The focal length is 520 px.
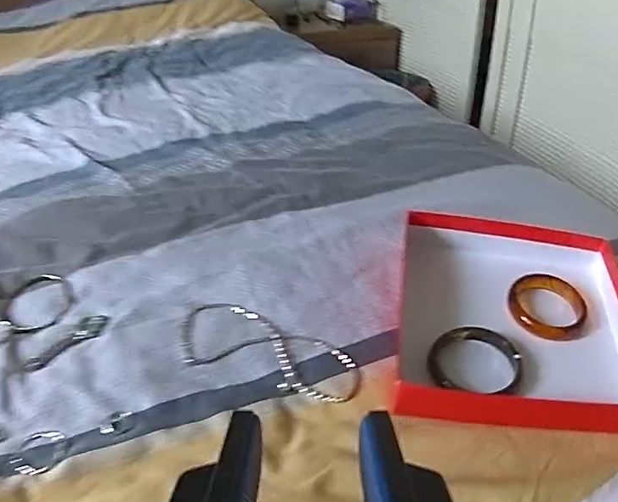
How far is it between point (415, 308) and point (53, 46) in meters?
1.251

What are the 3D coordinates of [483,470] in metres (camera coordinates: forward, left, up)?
(0.311, -0.116, -0.145)

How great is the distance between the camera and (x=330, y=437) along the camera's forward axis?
0.335m

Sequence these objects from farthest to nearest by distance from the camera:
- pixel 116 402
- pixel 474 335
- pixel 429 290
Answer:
pixel 429 290, pixel 474 335, pixel 116 402

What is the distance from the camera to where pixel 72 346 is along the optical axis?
392mm

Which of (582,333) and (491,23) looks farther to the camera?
(491,23)

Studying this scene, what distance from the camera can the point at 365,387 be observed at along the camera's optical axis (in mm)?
371

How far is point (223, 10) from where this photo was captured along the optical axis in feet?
4.574

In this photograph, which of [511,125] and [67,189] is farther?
[511,125]

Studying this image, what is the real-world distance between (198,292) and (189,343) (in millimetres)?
59

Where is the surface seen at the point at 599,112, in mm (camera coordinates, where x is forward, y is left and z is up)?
(1168, -745, 370)

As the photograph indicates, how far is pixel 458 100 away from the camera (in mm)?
1665

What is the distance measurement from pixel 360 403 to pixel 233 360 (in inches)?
4.00

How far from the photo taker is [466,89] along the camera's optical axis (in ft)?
5.290

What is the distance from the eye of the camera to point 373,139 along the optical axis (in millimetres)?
717

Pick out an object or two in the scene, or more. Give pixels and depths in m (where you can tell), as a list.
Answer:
- amber bangle (549, 306)
- bed (62, 158): 0.684 m

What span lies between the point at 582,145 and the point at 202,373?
4.127 ft

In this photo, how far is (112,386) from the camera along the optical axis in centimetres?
36.1
